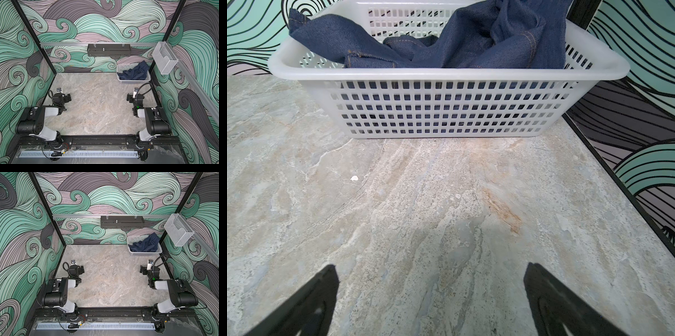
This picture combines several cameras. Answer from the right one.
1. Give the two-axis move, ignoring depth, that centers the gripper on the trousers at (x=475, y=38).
Slide 6.8 cm right and 12.3 cm up.
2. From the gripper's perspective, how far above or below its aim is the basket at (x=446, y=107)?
About 4.8 cm up.
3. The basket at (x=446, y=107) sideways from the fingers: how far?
1.9 cm right to line up with the basket at (x=446, y=107).
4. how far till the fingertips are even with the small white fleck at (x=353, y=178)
It's 12.9 cm.
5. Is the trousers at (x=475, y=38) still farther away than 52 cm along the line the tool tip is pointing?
no
